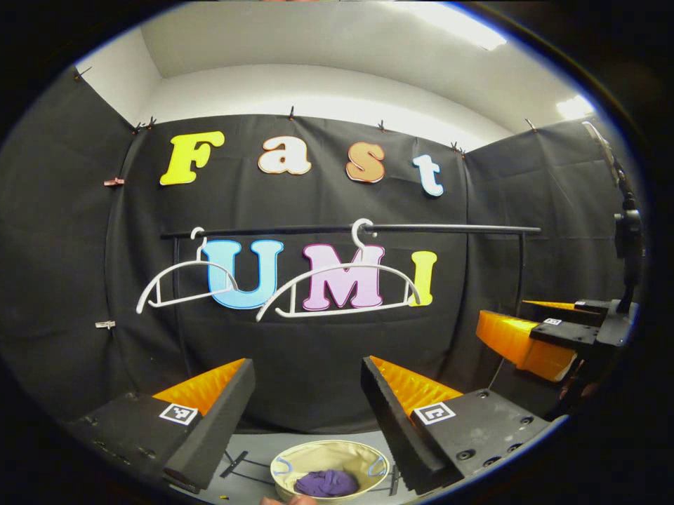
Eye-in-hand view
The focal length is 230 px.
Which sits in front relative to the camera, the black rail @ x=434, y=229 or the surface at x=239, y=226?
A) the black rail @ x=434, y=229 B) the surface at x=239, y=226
A
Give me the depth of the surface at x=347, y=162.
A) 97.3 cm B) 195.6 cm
A
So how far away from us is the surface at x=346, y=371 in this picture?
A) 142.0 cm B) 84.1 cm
B
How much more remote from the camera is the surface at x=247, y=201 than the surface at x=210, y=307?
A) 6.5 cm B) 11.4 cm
B
